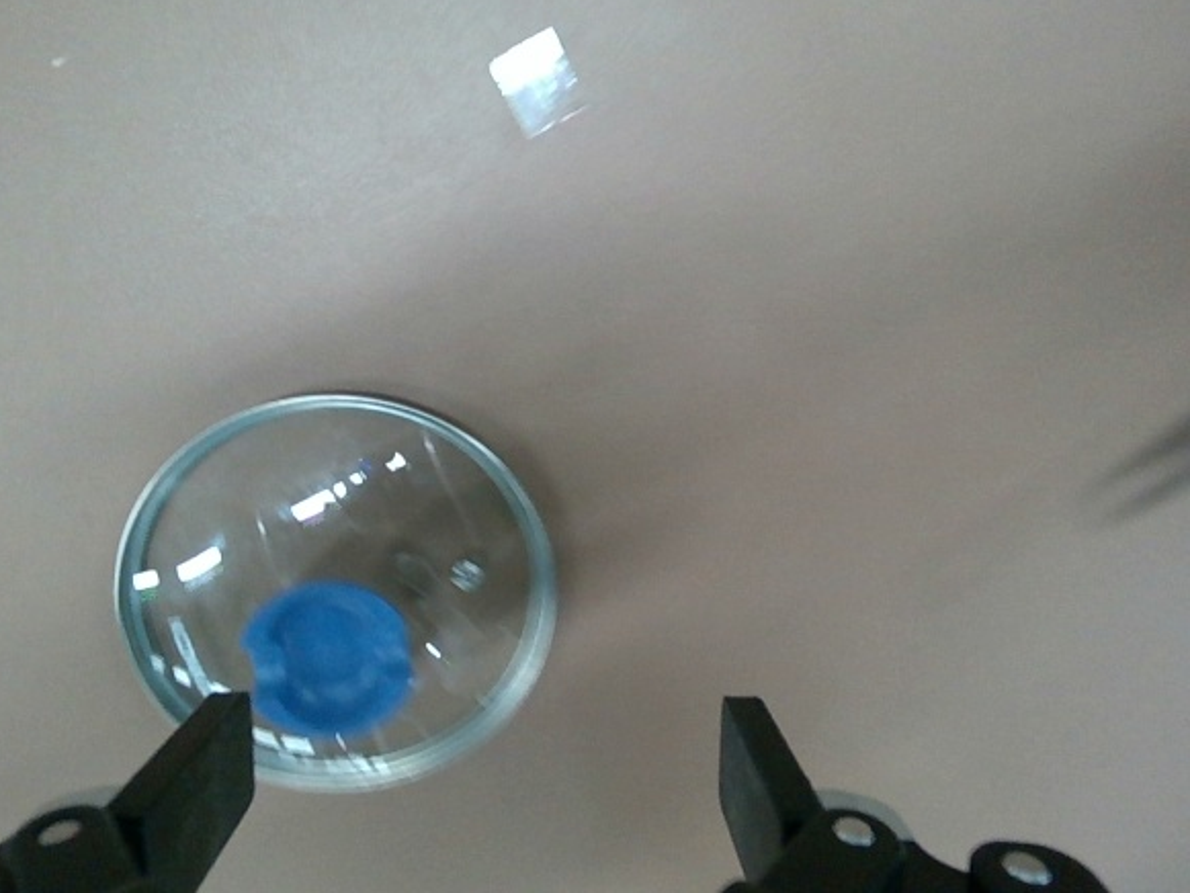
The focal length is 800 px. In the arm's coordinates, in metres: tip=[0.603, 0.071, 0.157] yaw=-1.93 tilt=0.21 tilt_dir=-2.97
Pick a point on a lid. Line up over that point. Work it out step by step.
Lid: pixel (336, 560)
Spot straight below the gripper: (470, 461)
Offset right in the picture: about -0.055 m
Offset up in the picture: about -0.038 m
Picture right, in the arm's axes = (cos(yaw), sin(yaw)) = (cos(-1.93), sin(-1.93)) = (-0.352, -0.936)
Picture up, in the arm's axes = (-sin(yaw), cos(yaw)) = (0.936, -0.352)
Move = offset right * picture right + offset up * picture up = -0.055 * (-0.352, -0.936) + (-0.038) * (0.936, -0.352) = (-0.016, 0.065) m
New position = tip + move = (0.603, 0.071) + (-0.016, 0.065) = (0.587, 0.136) m
Distance to move = sqrt((-0.016)^2 + 0.065^2) = 0.067 m
Lined up before the move (within 0.02 m)? 0.067 >= 0.02, so no
